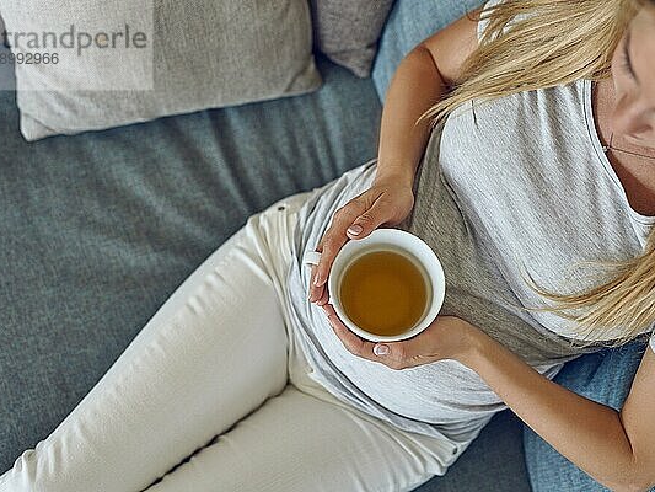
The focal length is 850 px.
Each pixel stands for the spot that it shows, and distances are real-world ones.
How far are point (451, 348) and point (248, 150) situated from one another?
533 mm

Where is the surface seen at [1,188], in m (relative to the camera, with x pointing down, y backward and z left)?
(-0.08, -1.24, 0.47)

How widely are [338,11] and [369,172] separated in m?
0.30

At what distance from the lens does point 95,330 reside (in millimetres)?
1196

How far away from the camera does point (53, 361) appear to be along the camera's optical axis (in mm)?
1170

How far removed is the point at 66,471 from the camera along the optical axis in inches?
39.3

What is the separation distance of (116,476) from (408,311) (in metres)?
0.42

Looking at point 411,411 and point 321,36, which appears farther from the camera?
point 321,36

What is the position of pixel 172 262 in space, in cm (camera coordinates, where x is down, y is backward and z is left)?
(2, -125, 23)

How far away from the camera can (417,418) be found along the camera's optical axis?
1110 millimetres

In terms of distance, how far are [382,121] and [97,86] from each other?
41 centimetres

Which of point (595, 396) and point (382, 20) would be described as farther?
point (382, 20)

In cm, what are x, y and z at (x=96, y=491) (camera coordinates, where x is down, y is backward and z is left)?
(29, -101, 27)

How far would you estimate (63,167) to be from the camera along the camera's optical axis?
1.27 m

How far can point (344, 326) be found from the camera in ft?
2.88

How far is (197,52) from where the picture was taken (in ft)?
3.96

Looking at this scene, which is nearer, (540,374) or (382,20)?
(540,374)

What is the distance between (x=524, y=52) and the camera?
3.11 feet

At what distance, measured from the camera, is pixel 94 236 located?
4.06ft

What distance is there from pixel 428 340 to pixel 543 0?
0.39m

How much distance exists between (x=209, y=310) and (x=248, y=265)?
8cm
